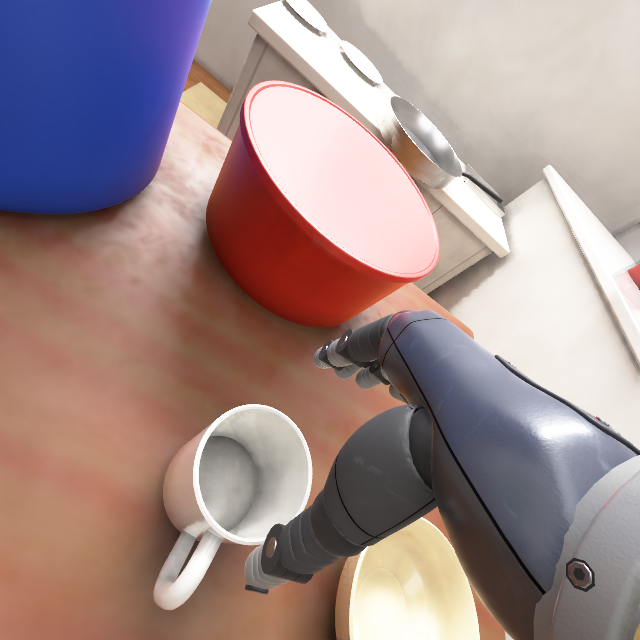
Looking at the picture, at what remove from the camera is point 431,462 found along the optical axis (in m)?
0.09

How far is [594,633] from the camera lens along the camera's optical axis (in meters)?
0.05

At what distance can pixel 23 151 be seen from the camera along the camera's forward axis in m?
0.23

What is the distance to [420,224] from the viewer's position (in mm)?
410

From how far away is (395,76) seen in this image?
5.896ft

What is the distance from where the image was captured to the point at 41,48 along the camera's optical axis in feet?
0.61

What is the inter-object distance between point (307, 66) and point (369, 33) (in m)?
0.81

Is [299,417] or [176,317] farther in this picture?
[299,417]

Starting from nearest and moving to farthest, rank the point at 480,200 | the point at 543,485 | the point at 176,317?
the point at 543,485, the point at 176,317, the point at 480,200

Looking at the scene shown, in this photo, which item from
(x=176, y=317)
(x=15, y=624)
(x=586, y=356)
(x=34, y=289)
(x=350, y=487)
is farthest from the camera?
(x=586, y=356)

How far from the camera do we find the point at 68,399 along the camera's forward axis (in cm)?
23.6

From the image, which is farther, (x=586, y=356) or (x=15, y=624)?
(x=586, y=356)

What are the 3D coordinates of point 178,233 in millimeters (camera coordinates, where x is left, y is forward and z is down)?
(149, 356, -91)

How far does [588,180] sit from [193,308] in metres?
2.46

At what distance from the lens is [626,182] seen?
1.92m

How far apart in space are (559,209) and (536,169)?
0.70 metres

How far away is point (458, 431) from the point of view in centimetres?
8.0

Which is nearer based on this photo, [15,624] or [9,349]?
[15,624]

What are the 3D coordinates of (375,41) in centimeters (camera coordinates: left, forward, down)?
(-28.1, 171.1, -141.1)

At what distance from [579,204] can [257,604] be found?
6.421 ft

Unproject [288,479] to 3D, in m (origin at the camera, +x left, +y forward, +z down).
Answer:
(0.023, 0.245, 0.116)

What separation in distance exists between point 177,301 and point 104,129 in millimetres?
143

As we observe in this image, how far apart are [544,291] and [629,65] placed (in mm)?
1263
